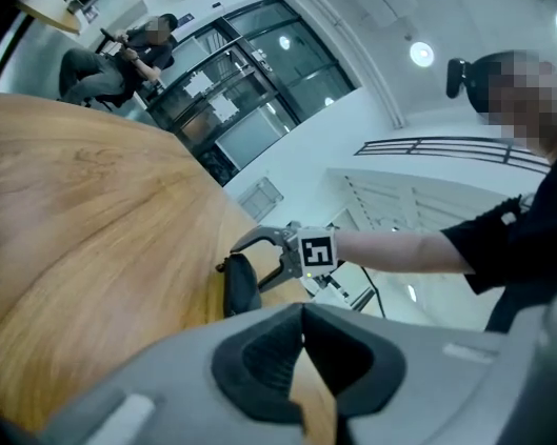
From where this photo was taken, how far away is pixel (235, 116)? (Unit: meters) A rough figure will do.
3.0 meters
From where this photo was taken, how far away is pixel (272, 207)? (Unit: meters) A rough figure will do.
3.3 meters
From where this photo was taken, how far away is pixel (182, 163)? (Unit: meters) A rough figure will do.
0.6 meters
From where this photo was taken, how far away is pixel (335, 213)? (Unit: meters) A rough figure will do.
3.7 meters
